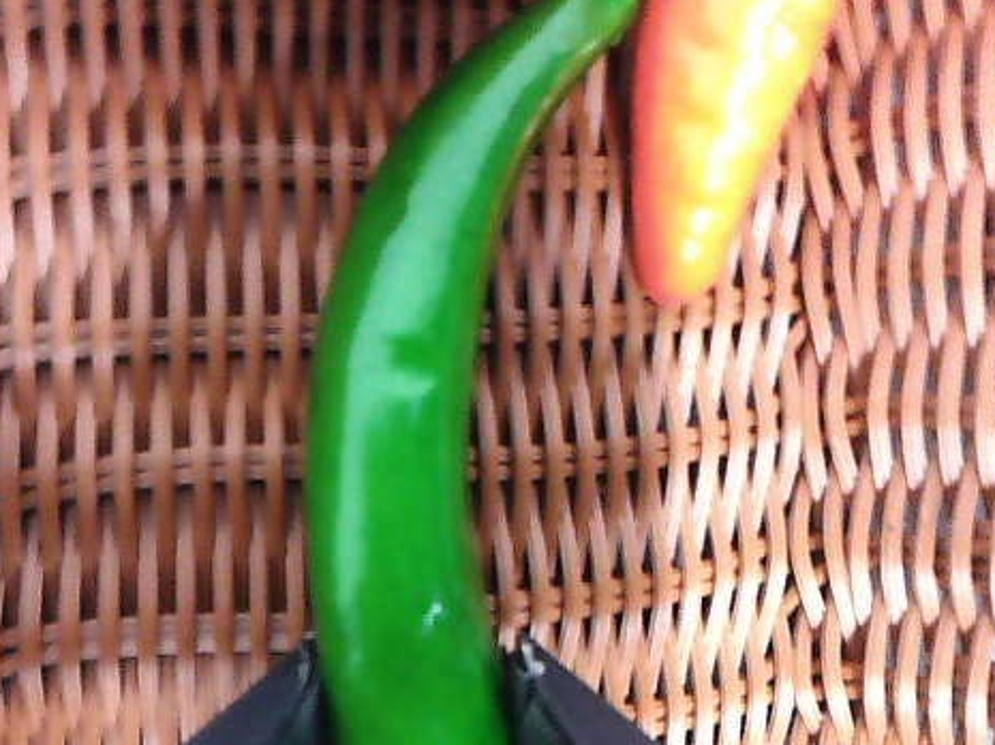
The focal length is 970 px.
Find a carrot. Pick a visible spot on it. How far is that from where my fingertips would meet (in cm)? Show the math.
Where the fingertips would meet: at (419, 668), depth ≈ 13.3 cm
Carrot: at (724, 108), depth ≈ 13.7 cm
Forward = object depth - fingertip depth = 13.7 - 13.3 = 0.4 cm
Right of the fingertips ≈ 4.3 cm
Down from the fingertips ≈ -7.8 cm
Distance = sqrt(forward^2 + right^2 + down^2) = sqrt(0.4^2 + 4.3^2 + (-7.8)^2) = 8.9 cm
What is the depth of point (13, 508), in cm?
14.1
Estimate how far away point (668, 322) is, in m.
0.16
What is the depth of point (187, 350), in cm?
14.6
